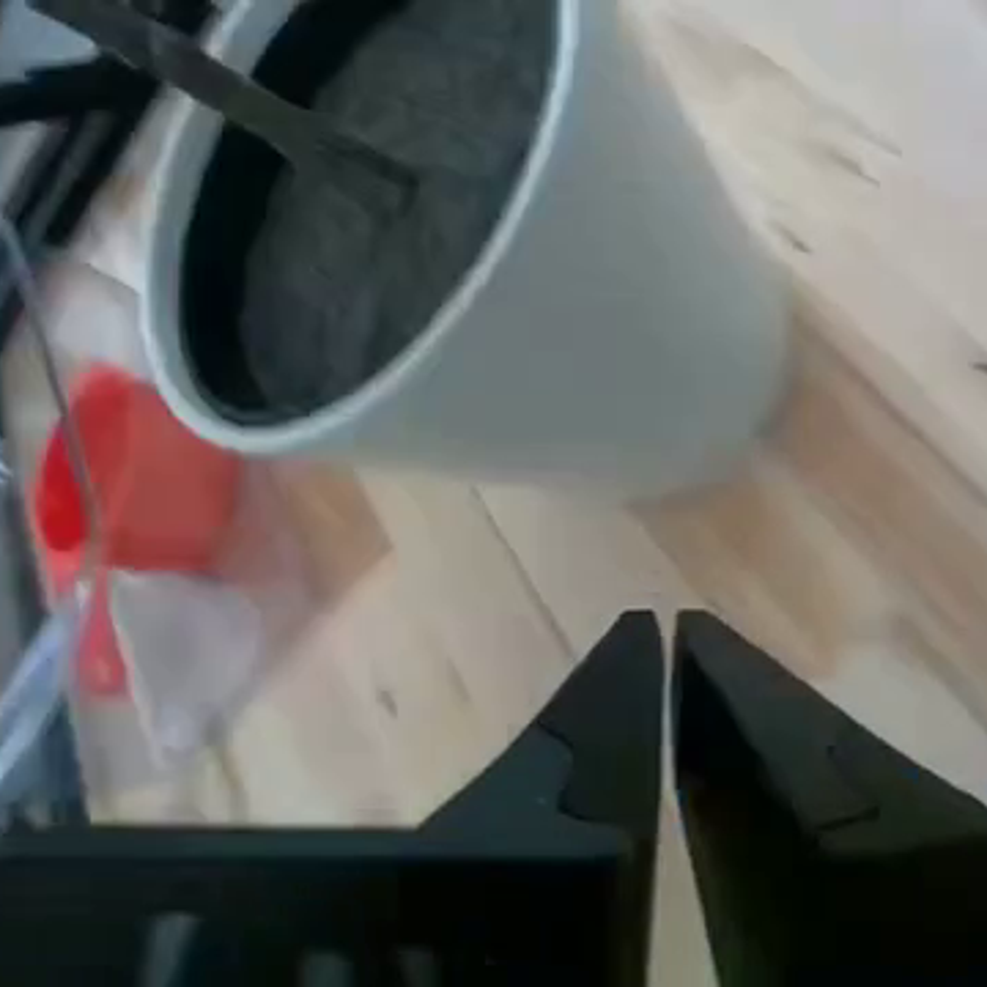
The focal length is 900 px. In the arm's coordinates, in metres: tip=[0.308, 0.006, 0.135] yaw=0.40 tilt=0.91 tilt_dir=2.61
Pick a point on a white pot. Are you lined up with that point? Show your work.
White pot: pixel (588, 371)
Where the gripper would land, going straight down: (984, 723)
Error right in the picture: about -0.044 m
Error up in the picture: about 0.068 m
Picture right, in the arm's axes = (cos(yaw), sin(yaw)) = (cos(0.40), sin(0.40)) = (0.921, 0.389)
Picture up, in the arm's axes = (-sin(yaw), cos(yaw)) = (-0.389, 0.921)
Move = error right * picture right + error up * picture up = -0.044 * (0.921, 0.389) + 0.068 * (-0.389, 0.921) = (-0.067, 0.046) m
New position = tip + move = (0.308, 0.006) + (-0.067, 0.046) = (0.241, 0.052) m
Distance to move = sqrt((-0.067)^2 + 0.046^2) = 0.081 m
Lined up (within 0.02 m)? 0.081 >= 0.02, so no
